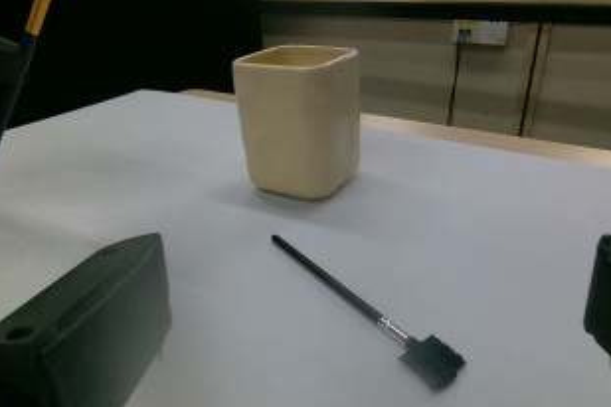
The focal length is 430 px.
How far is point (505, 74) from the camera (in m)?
1.406
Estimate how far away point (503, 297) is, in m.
0.251
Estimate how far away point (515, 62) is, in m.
1.376
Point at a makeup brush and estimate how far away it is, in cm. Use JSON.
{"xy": [24, 52], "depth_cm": 28.2}
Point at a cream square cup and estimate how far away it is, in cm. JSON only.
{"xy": [295, 80], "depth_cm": 30.2}
